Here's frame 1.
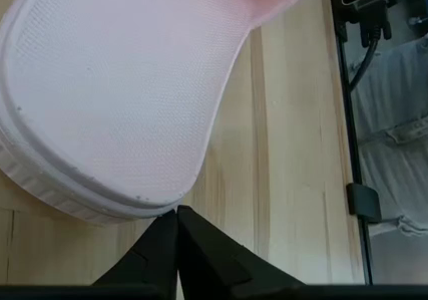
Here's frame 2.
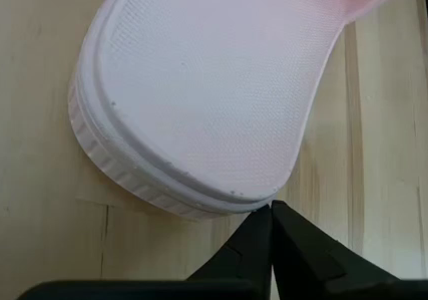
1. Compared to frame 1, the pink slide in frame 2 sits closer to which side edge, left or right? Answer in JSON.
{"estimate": "right"}
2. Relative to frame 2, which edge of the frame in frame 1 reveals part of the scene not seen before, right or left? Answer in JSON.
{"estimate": "right"}
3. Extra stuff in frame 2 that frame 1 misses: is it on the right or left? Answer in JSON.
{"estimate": "left"}
